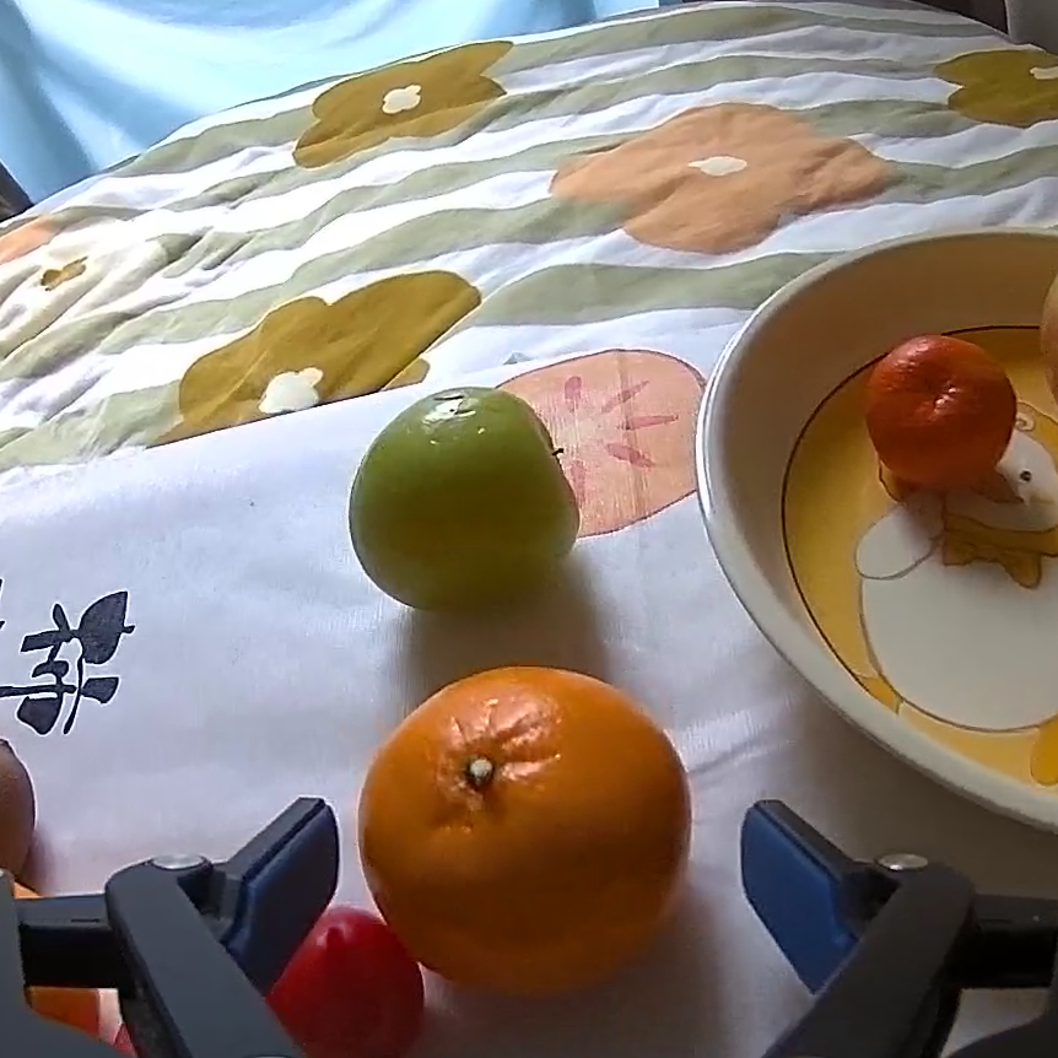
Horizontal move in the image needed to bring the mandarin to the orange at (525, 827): left.
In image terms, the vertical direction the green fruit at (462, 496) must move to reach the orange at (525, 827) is down.
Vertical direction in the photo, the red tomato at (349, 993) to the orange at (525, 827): up.
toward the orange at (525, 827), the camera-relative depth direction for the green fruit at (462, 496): closer
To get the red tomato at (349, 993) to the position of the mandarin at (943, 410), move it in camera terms 0.13 meters to the right, 0.12 meters up and 0.04 meters forward.
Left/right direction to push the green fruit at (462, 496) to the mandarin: right.
